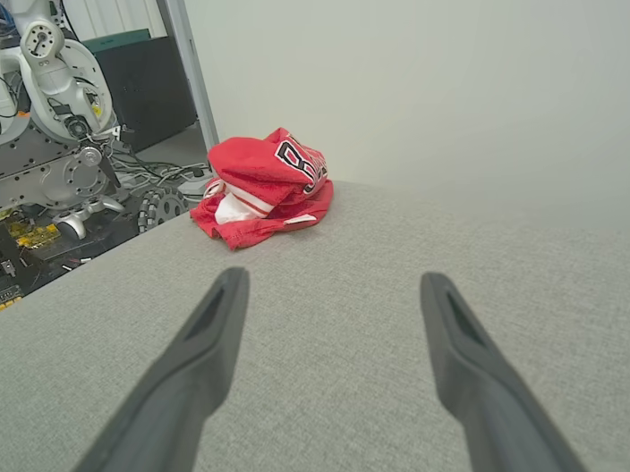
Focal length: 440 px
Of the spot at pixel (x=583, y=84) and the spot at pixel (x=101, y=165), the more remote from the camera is the spot at pixel (x=101, y=165).
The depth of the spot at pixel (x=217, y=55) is 104.5cm.
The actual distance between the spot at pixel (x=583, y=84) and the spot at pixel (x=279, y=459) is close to 60.3cm.
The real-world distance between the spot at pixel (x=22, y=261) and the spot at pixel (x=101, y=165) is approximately 29.2cm.
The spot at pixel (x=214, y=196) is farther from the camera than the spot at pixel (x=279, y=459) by 27.2cm.
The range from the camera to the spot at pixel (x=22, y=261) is 105.4cm.
